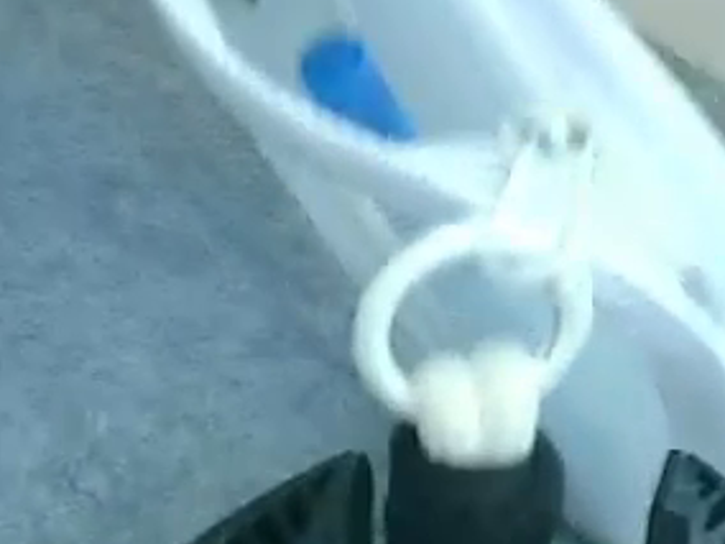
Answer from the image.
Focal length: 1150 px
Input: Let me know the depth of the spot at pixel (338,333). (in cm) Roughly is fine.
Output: 36
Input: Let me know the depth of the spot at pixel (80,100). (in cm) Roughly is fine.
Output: 45
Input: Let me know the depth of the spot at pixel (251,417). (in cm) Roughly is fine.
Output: 32
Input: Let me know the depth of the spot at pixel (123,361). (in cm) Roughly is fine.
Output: 33
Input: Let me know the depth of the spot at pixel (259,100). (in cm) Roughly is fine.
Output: 15
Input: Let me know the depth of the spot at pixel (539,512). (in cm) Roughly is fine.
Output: 12
